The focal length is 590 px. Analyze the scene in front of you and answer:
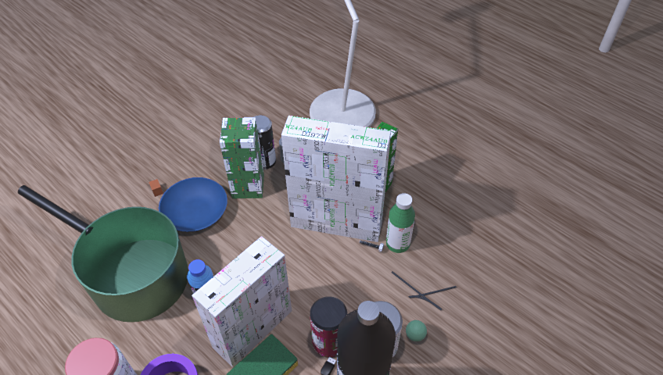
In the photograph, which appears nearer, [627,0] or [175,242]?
[175,242]

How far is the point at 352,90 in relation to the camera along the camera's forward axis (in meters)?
1.548

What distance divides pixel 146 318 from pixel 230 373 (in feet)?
0.710

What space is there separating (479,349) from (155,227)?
2.278 ft

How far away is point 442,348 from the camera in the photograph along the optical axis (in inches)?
44.14

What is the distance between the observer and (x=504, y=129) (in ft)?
4.856

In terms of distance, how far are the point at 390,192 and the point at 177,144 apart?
53.5cm

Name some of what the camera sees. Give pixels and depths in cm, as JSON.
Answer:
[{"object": "box", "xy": [335, 176], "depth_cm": 113.1}, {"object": "bottle", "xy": [400, 224], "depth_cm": 117.3}, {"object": "block", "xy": [155, 187], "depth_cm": 133.7}]

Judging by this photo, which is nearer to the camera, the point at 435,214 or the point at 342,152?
the point at 342,152

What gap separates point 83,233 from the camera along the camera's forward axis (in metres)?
1.153

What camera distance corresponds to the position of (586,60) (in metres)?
1.644

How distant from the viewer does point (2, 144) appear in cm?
146.1

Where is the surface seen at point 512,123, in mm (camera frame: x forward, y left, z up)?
(1492, -455, 160)

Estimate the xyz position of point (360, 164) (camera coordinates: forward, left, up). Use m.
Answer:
(1.088, -0.052, 0.042)

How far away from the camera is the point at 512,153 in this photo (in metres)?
1.429

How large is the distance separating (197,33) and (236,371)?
1.052 meters

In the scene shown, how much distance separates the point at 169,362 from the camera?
1062 mm

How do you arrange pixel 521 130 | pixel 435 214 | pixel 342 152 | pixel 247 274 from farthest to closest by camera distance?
pixel 521 130, pixel 435 214, pixel 342 152, pixel 247 274
